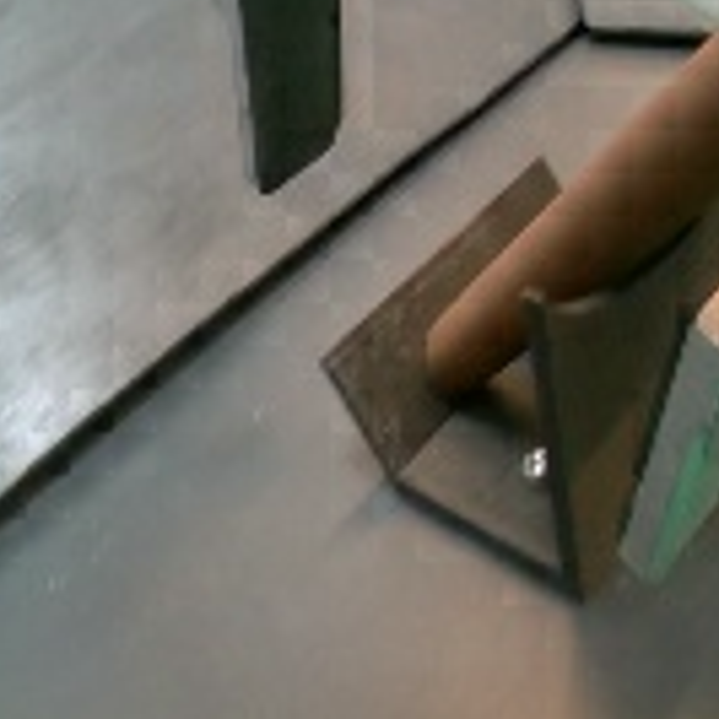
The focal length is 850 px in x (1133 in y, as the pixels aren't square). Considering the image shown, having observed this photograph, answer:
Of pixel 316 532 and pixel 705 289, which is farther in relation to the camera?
pixel 316 532

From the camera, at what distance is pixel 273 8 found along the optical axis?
0.154 m

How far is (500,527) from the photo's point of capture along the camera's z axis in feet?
0.839

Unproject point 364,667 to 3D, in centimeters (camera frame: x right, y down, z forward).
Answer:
(0.2, 6.8, 24.4)

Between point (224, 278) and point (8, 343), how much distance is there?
98mm

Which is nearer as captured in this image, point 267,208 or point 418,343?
point 418,343

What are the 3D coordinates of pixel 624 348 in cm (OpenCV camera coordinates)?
(7.1, -0.2, 22.4)

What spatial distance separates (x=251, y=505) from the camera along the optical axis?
315 mm

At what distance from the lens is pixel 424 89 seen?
1.591ft

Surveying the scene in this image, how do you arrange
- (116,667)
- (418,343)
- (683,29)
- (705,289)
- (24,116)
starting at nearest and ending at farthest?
(705,289), (116,667), (418,343), (24,116), (683,29)

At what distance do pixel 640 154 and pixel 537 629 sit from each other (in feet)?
0.330

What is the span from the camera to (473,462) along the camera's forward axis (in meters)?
0.280

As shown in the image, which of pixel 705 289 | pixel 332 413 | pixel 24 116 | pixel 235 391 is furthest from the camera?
pixel 24 116

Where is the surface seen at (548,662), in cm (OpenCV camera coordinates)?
(5.2, 6.2, 22.5)

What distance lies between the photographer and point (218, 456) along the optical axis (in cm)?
34.3

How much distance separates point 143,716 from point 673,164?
191 mm

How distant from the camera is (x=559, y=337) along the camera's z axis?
8.06 inches

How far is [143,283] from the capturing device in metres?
0.400

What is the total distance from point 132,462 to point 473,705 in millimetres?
189

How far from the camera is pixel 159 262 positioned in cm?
40.6

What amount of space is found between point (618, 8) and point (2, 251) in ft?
1.161

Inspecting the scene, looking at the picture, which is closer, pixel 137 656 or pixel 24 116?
pixel 137 656

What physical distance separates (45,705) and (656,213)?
21.8 centimetres
